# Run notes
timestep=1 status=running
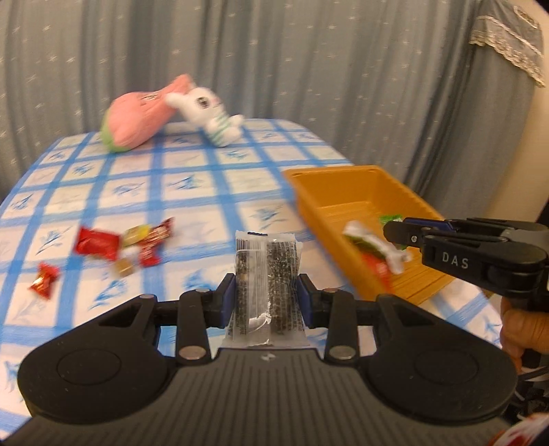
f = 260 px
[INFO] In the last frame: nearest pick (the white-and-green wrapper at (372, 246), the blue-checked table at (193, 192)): the white-and-green wrapper
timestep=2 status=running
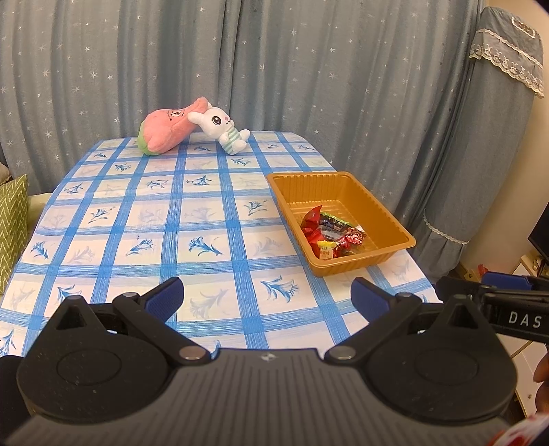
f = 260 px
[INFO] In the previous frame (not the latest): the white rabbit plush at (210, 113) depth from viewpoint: 50.5 cm
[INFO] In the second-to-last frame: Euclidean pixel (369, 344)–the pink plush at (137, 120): 55.3 cm
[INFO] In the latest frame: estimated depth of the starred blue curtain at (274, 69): 85.6 cm
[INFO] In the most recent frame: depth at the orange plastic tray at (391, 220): 44.4 cm
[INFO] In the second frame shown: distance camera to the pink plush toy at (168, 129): 65.0 cm
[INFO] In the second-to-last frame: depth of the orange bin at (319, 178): 40.2 cm
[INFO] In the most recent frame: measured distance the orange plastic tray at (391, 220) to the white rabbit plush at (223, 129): 49.5 cm
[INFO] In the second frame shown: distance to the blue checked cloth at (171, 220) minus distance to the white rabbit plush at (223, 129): -19.9 cm
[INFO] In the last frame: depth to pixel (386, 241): 44.9 cm
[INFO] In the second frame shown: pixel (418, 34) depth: 80.6 cm
